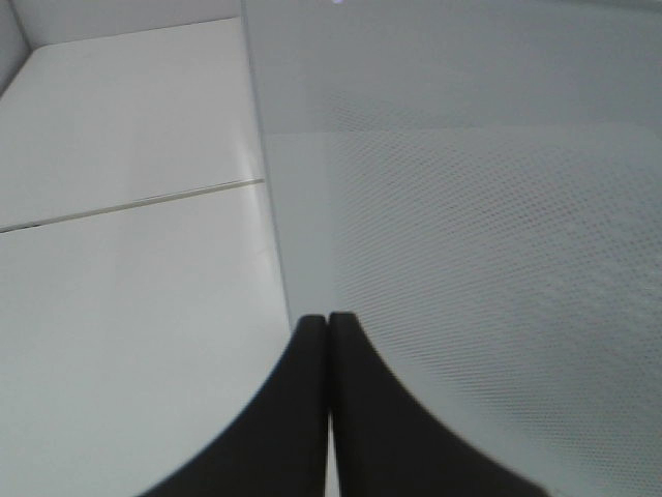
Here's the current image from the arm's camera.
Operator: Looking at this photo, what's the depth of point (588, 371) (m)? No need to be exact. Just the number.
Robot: 0.20
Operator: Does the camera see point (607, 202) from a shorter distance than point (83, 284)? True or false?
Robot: true
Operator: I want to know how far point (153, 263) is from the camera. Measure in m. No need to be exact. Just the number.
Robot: 0.47
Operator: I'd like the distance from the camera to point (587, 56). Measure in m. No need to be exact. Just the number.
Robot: 0.14
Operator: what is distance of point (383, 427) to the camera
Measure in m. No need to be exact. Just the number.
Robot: 0.07
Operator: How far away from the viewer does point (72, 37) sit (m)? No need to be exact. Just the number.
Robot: 1.03
